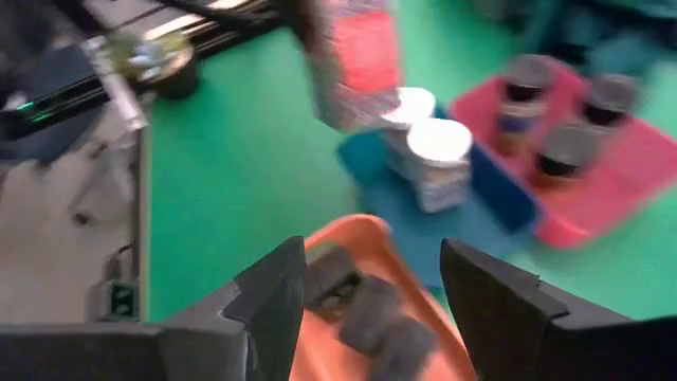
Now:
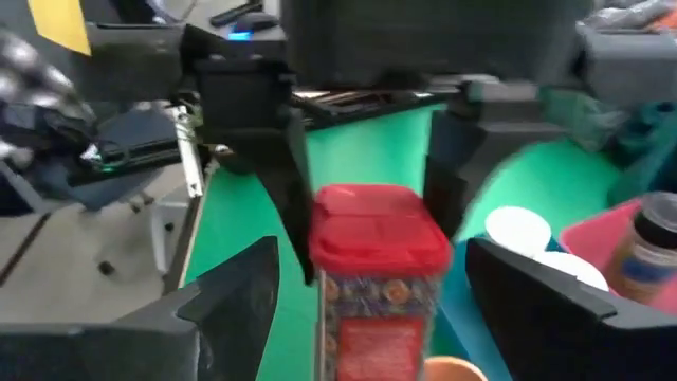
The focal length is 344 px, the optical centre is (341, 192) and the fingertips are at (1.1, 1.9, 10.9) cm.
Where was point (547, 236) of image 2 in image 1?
[427, 106]
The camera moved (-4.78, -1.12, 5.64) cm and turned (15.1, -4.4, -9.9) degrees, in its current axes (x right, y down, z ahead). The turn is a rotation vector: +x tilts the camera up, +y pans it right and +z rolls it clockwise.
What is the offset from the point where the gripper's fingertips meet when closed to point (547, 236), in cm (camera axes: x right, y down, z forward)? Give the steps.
Same point in image 1: (427, 106)
Lens distortion: small
Without the rotation = (427, 106) rotated by (-15.1, 4.4, 9.9) degrees = (459, 215)
Shift in x = 459 - 547 = -88 px
Pixels from centre = 459 - 341 = 118 px
Depth = (focal length * move right - pixels from centre * move ahead) / shift = (344 * (-4.78) - 118 * 5.64) / (-88) = (-1644.32 - 665.52) / (-88) = -2309.84 / (-88) = 26.2 cm
Right of the camera = (x - centre x) * depth / focal length = (547 - 341) * 26.2 / 344 = 15.7 cm
Down from the camera = (y - centre y) * depth / focal length = (236 - 192) * 26.2 / 344 = 3.4 cm
Offset = (right, down, depth) - fingertips = (15.7, 3.4, 26.2) - (1.1, 1.9, 10.9) = (14.6, 1.5, 15.3) cm
Would closing now pinch that exact spot? no
